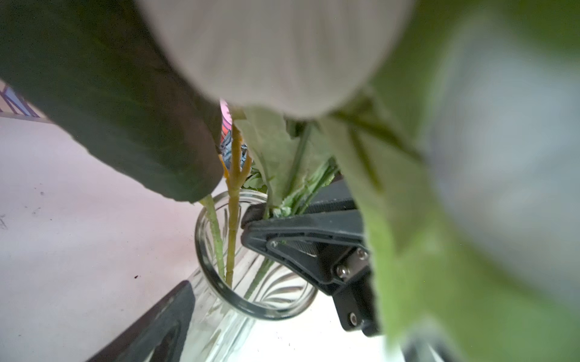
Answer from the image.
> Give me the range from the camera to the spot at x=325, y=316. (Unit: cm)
about 37.8 cm
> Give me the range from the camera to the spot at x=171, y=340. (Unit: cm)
about 8.2 cm
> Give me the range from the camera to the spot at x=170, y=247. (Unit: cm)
about 32.0 cm
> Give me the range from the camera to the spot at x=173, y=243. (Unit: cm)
about 32.7 cm
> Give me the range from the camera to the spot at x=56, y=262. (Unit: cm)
about 23.9 cm
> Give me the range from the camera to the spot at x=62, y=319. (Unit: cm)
about 21.1 cm
